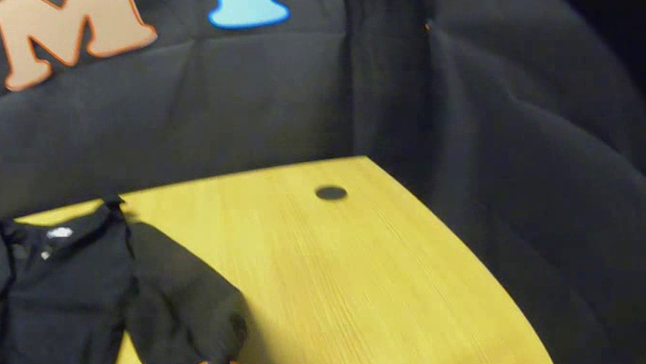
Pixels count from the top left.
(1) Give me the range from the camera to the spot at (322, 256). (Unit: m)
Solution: 0.382 m
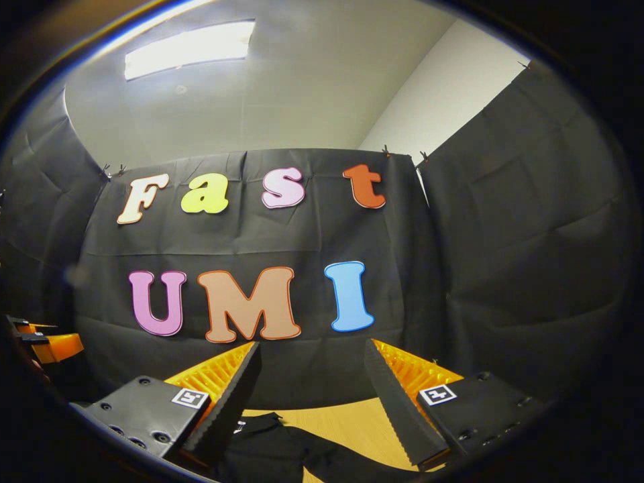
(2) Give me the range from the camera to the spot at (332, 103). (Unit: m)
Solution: 1.789 m
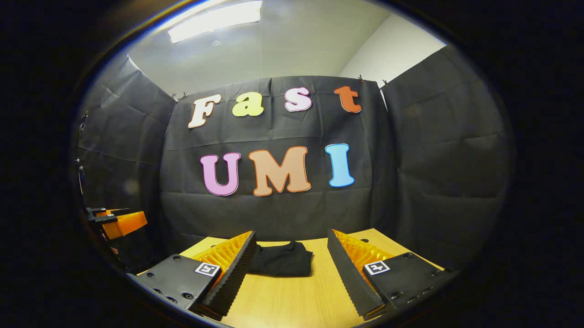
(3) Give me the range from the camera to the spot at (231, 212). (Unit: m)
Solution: 0.895 m
